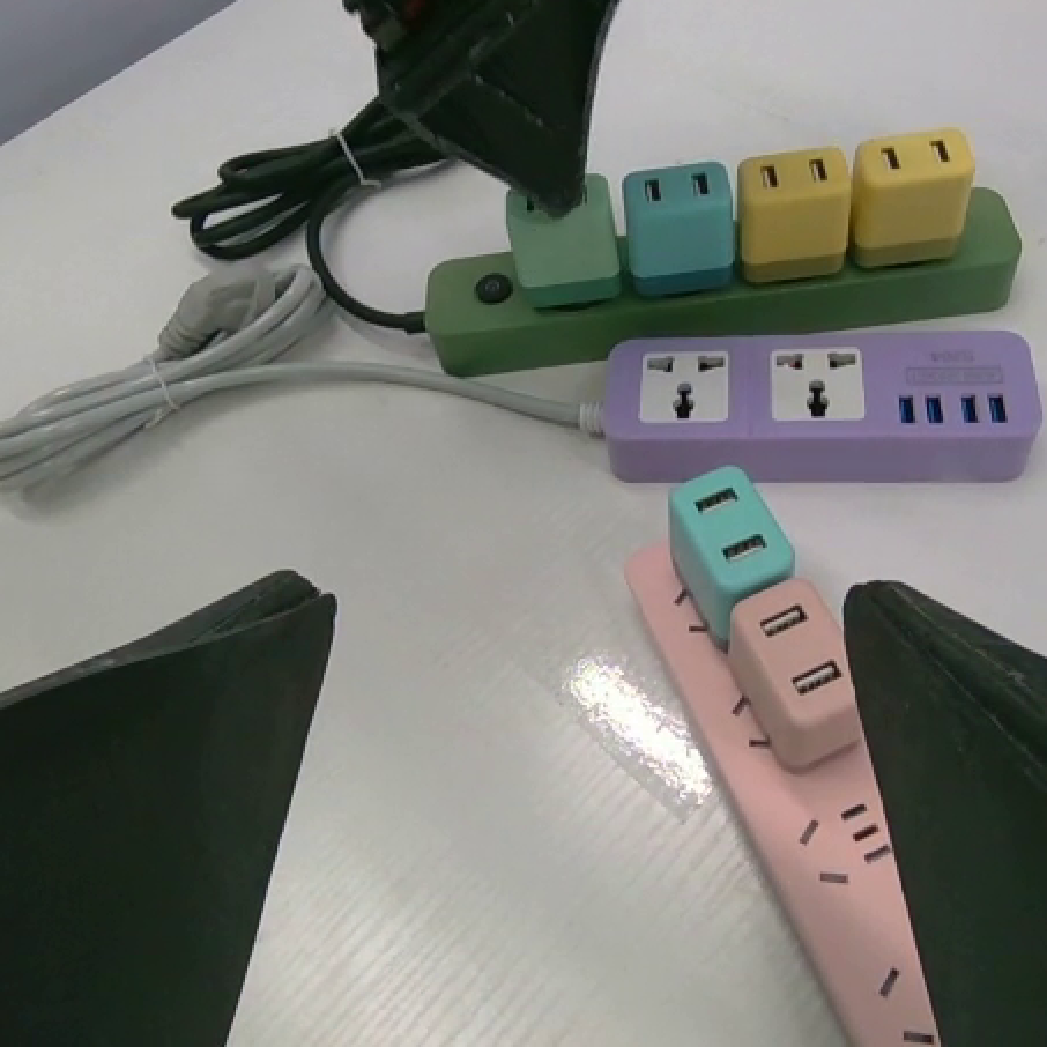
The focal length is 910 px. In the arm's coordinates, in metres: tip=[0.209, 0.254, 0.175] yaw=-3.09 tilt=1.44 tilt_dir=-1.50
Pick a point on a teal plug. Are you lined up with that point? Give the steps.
Teal plug: at (726, 544)
Where the gripper would land if lowered straight down: (672, 823)
Gap right in the image ≈ 0.024 m
Gap up in the image ≈ 0.061 m
Image right, in the arm's axes = (cos(yaw), sin(yaw)) = (cos(-3.09), sin(-3.09)) = (-0.999, -0.052)
Image up, in the arm's axes = (-sin(yaw), cos(yaw)) = (0.052, -0.999)
Move = gap right × image right + gap up × image up = 0.024 × (-0.999, -0.052) + 0.061 × (0.052, -0.999) = (-0.021, -0.062) m
Target = tip + move = (0.209, 0.254) + (-0.021, -0.062) = (0.188, 0.192) m
Length of the move = √((-0.021)² + (-0.062)²) = 0.065 m
Lined up (within 0.02 m)? 0.065 ≥ 0.02, so no
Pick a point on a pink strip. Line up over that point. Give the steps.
Pink strip: at (837, 911)
Where the gripper would land if lowered straight down: (672, 823)
Gap right in the image ≈ 0.045 m
Gap up in the image ≈ -0.030 m
Image right, in the arm's axes = (cos(yaw), sin(yaw)) = (cos(-3.09), sin(-3.09)) = (-0.999, -0.052)
Image up, in the arm's axes = (-sin(yaw), cos(yaw)) = (0.052, -0.999)
Move = gap right × image right + gap up × image up = 0.045 × (-0.999, -0.052) + (-0.030) × (0.052, -0.999) = (-0.047, 0.028) m
Target = tip + move = (0.209, 0.254) + (-0.047, 0.028) = (0.162, 0.282) m
Length of the move = √((-0.047)² + 0.028²) = 0.055 m
Lined up before moving (within 0.02 m)? 0.055 ≥ 0.02, so no
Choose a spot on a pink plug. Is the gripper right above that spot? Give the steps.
Pink plug: at (796, 669)
Where the gripper would land if lowered straight down: (672, 823)
Gap right in the image ≈ 0.039 m
Gap up in the image ≈ 0.022 m
Image right, in the arm's axes = (cos(yaw), sin(yaw)) = (cos(-3.09), sin(-3.09)) = (-0.999, -0.052)
Image up, in the arm's axes = (-sin(yaw), cos(yaw)) = (0.052, -0.999)
Move = gap right × image right + gap up × image up = 0.039 × (-0.999, -0.052) + 0.022 × (0.052, -0.999) = (-0.038, -0.024) m
Target = tip + move = (0.209, 0.254) + (-0.038, -0.024) = (0.171, 0.230) m
Length of the move = √((-0.038)² + (-0.024)²) = 0.045 m
Lined up (within 0.02 m)? 0.045 ≥ 0.02, so no
